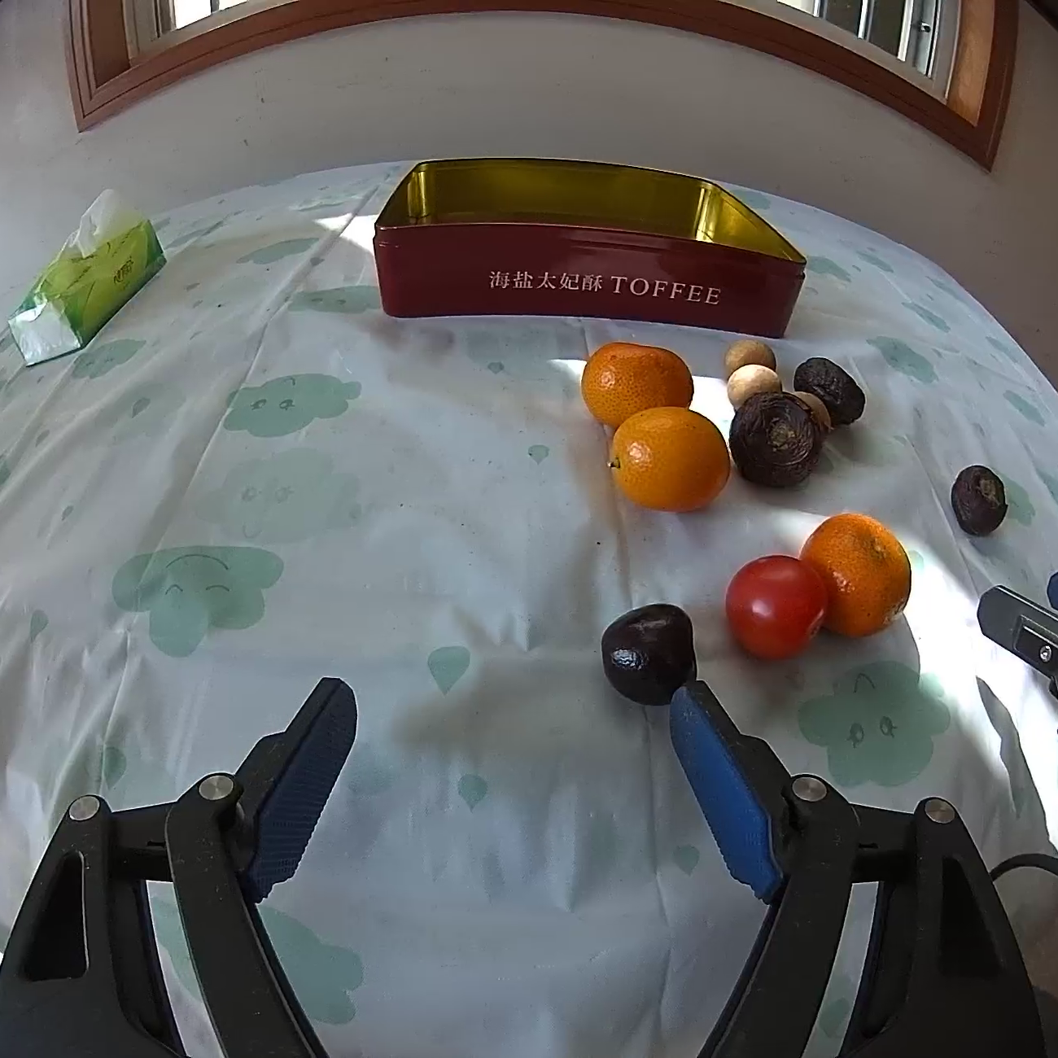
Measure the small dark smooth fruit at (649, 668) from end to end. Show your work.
Actual size ≈ 2.5 cm
Opposite edges: (644, 606), (653, 705)
Size in the image = √((653 − 644)² + (705 − 606)²) = 99 px
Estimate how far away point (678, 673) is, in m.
0.11
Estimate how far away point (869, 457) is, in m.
0.17
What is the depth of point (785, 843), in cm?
5.9
